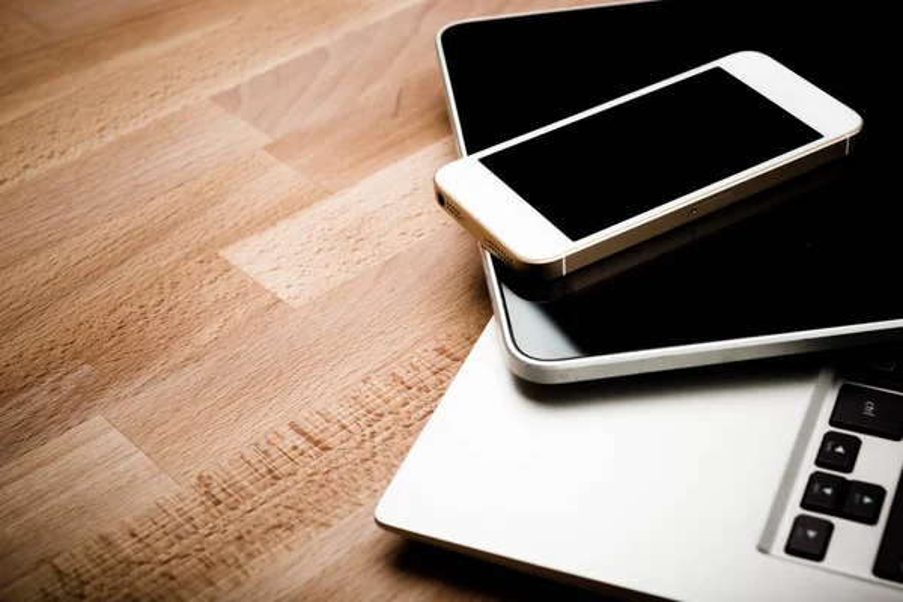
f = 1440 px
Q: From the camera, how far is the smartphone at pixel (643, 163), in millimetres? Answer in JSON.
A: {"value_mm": 428}
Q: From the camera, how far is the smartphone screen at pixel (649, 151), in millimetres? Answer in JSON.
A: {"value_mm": 432}
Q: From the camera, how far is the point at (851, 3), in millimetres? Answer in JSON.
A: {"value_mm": 508}
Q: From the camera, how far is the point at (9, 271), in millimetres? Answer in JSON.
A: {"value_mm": 451}
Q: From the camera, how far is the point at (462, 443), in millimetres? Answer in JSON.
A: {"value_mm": 381}
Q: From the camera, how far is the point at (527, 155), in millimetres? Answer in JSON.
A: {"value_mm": 433}
